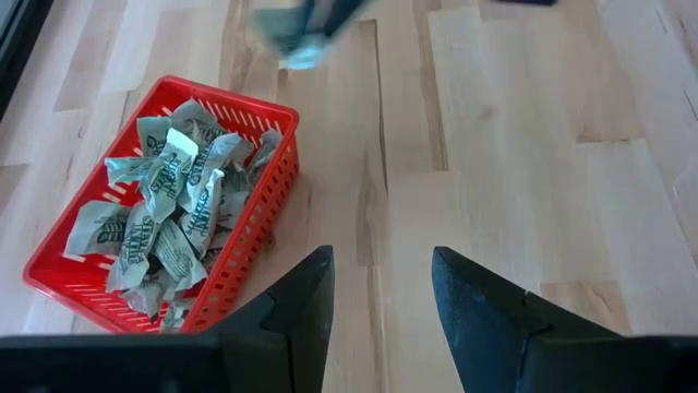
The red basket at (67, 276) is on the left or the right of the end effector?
left
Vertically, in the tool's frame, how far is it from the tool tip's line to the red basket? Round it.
6 centimetres down
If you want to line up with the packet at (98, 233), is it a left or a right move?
left
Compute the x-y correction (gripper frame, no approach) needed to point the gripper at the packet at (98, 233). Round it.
16 centimetres left, 4 centimetres down
